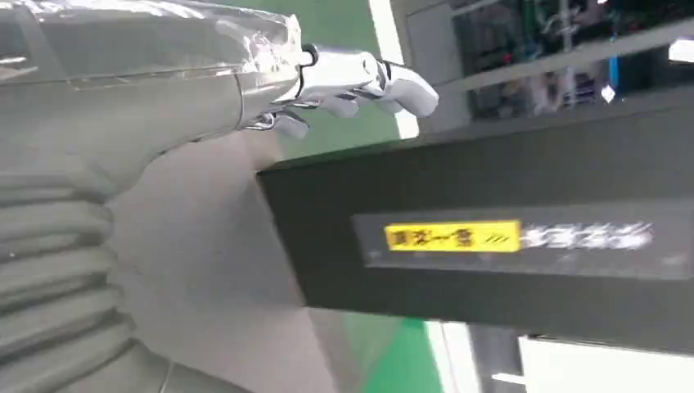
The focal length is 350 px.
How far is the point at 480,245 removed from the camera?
0.251 metres

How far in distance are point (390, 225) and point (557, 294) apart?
0.126 metres

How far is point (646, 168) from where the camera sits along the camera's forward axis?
0.619ft

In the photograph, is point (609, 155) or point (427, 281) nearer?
point (609, 155)

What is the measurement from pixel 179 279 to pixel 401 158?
7.37 inches

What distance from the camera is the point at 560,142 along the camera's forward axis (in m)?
0.203

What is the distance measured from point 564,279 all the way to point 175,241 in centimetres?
27.6

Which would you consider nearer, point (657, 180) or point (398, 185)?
point (657, 180)

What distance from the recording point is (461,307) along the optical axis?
279mm

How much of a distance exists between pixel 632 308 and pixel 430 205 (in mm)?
141

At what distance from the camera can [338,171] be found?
0.936ft

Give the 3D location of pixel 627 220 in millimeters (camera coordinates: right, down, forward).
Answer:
(160, 13, 202)

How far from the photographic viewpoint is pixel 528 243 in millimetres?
234

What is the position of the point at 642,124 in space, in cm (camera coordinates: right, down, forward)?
(15.3, -3.9, 18.2)

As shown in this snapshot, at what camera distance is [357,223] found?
296mm

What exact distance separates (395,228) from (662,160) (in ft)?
0.549

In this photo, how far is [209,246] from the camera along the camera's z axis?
28.5cm

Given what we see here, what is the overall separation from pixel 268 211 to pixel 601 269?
27.2 cm

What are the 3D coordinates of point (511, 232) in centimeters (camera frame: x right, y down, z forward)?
(10.7, 2.3, 23.6)

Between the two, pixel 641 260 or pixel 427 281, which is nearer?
pixel 641 260

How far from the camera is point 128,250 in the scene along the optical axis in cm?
23.2
